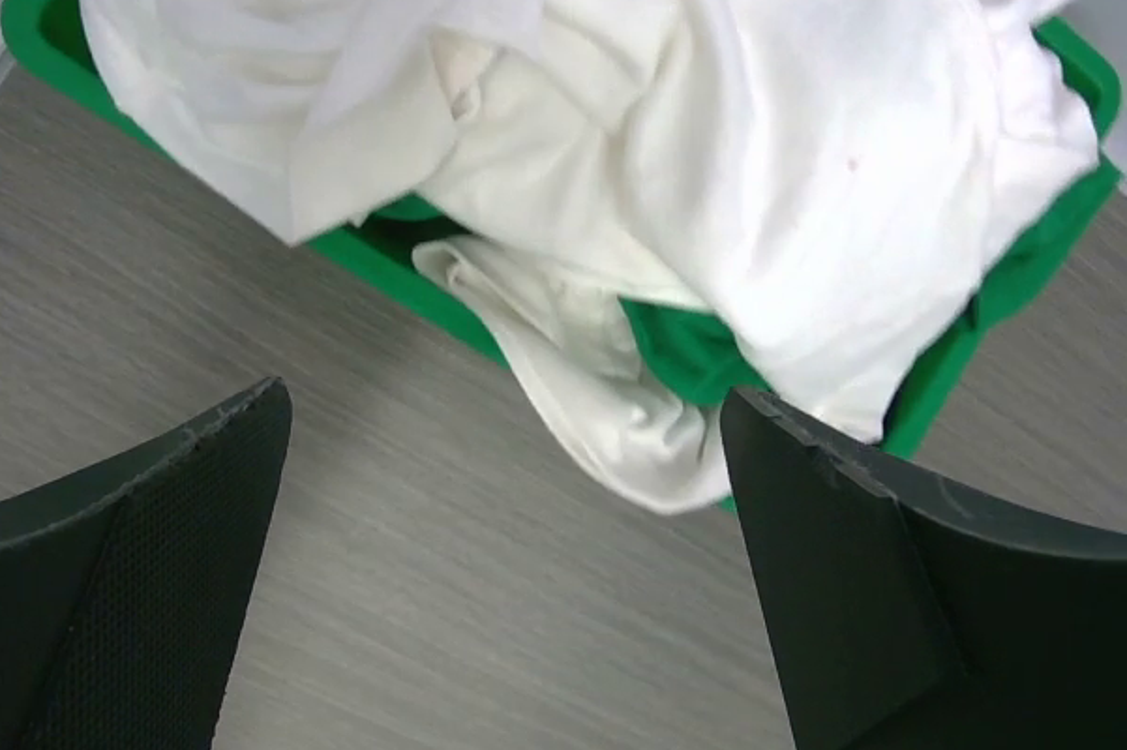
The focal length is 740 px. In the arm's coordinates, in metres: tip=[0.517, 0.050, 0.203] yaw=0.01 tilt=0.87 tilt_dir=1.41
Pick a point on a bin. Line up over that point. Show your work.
Bin: at (51, 36)
Spot straight below the gripper: (435, 337)
Error right in the image ≈ -0.129 m
Error up in the image ≈ 0.104 m
Image right, in the arm's axes = (cos(yaw), sin(yaw)) = (cos(0.01), sin(0.01)) = (1.000, 0.010)
Image up, in the arm's axes = (-sin(yaw), cos(yaw)) = (-0.010, 1.000)
Move = error right · image right + error up · image up = -0.129 · (1.000, 0.010) + 0.104 · (-0.010, 1.000) = (-0.130, 0.103) m
New position = tip + move = (0.517, 0.050) + (-0.130, 0.103) = (0.387, 0.153) m
Distance to move = √((-0.130)² + 0.103²) = 0.166 m
Already lined up (within 0.02 m)? 0.166 ≥ 0.02, so no
